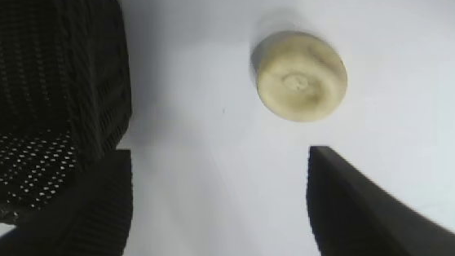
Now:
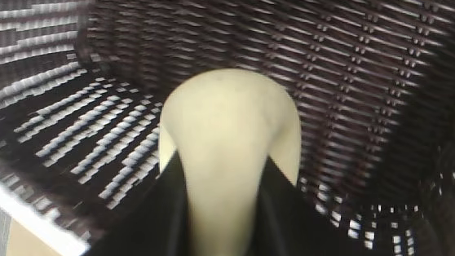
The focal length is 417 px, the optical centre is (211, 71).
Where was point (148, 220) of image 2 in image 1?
on the gripper
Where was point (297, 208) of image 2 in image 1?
on the gripper
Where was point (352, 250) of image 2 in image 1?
on the gripper
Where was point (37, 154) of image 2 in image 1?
out of view
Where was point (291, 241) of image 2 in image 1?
on the gripper
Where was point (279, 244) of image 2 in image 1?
on the gripper
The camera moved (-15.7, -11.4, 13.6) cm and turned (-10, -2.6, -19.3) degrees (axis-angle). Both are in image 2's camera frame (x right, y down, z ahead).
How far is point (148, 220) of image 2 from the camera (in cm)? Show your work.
In image 1: it moves with the camera, so can't triangulate
Depth ≈ 8.1 cm
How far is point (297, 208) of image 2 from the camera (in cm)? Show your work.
In image 1: it moves with the camera, so can't triangulate
Depth ≈ 8.4 cm
